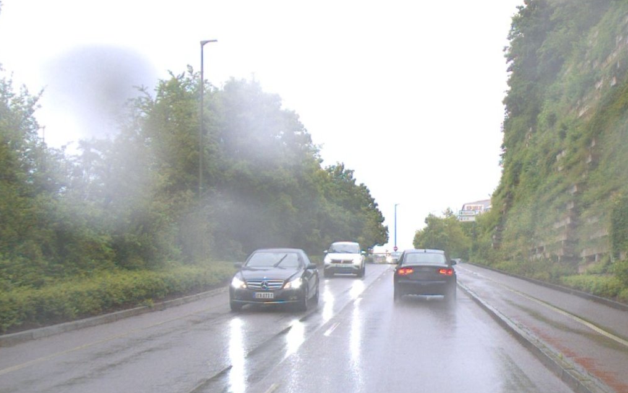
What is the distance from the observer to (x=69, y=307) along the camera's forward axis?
1828 centimetres

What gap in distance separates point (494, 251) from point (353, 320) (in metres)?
41.1

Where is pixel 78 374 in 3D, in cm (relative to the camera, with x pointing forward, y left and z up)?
(1182, 269, -195)

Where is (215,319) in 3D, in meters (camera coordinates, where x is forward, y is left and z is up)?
(20.10, 1.94, -2.32)

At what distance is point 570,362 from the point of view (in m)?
11.6

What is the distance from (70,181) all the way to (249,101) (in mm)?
19339

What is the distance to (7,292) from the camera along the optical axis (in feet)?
54.0

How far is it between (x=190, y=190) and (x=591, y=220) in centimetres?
1473

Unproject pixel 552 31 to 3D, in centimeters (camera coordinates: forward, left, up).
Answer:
(5755, -1389, 921)

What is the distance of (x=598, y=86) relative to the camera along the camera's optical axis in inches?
1672

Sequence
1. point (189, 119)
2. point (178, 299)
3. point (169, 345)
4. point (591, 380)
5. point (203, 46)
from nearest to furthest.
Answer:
point (591, 380) → point (169, 345) → point (178, 299) → point (203, 46) → point (189, 119)

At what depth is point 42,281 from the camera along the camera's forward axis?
19.3 metres

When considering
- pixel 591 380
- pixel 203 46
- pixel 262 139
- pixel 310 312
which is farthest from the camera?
pixel 262 139

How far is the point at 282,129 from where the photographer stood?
1727 inches

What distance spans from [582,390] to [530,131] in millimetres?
63736

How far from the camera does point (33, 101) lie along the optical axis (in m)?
27.4

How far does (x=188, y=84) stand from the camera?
5289 cm

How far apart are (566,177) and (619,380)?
33.8m

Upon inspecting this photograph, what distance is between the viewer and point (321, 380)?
11.2 m

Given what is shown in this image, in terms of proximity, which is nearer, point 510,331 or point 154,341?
point 154,341

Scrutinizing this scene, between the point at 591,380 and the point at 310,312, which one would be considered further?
the point at 310,312

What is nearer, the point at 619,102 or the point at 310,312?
the point at 310,312

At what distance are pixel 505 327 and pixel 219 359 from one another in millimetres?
7167
